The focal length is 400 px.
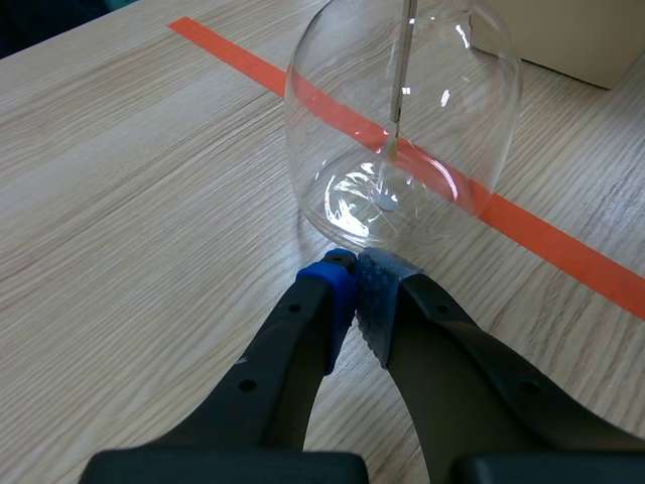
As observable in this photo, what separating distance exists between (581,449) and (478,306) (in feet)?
0.39

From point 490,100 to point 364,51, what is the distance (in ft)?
0.31

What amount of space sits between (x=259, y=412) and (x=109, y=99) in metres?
0.28

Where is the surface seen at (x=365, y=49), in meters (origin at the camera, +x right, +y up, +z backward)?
(0.027, 0.141, -0.276)

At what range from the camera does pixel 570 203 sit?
0.19 meters

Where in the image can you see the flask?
(404, 132)

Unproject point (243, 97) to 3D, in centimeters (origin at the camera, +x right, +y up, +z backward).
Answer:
(-5.4, 10.1, -26.0)

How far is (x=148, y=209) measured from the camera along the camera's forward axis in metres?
0.21

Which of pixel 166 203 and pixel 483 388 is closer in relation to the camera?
pixel 483 388

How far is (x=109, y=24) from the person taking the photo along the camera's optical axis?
12.91 inches

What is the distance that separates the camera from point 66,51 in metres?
0.31

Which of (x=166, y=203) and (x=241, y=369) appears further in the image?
(x=166, y=203)

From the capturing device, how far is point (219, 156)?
0.753 ft

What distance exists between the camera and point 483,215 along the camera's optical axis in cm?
19.4

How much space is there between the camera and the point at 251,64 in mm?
280

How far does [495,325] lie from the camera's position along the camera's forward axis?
16.3cm

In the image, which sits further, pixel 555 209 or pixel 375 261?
pixel 555 209

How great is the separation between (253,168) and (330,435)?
5.65 inches
